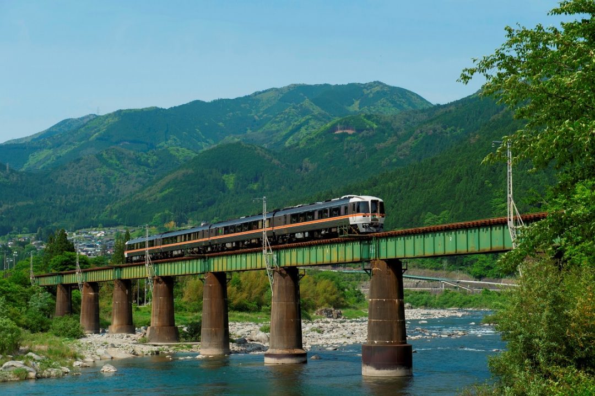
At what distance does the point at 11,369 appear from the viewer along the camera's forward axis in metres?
63.2

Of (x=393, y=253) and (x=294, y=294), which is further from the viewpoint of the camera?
(x=294, y=294)

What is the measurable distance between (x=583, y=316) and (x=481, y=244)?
21588 mm

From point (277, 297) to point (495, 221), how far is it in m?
28.1

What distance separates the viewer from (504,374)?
1425 inches

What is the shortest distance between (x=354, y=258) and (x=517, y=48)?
33.4 meters

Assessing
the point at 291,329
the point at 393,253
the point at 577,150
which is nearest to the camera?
the point at 577,150

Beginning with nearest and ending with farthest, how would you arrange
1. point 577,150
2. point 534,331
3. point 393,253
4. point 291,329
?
point 577,150
point 534,331
point 393,253
point 291,329

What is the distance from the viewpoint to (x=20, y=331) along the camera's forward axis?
7181 cm

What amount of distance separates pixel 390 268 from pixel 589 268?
93.5 feet

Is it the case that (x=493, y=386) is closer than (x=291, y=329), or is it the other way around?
(x=493, y=386)

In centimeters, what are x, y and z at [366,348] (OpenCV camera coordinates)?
(537, 1175, 6050)

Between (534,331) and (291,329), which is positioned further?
(291,329)

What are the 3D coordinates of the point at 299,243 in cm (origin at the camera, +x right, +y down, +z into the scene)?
(18, 417, 7094)

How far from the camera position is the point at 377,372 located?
59.5 metres

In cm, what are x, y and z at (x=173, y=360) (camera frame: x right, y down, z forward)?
(-1285, 1684, 7994)

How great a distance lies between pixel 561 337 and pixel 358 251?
104 ft

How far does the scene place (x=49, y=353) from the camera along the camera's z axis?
75.8 meters

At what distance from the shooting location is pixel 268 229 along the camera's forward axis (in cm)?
7900

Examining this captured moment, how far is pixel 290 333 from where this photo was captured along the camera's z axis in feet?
237

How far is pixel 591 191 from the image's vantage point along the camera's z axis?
1143 inches

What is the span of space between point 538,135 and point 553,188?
14.5 ft

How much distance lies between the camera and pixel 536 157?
28.5 meters
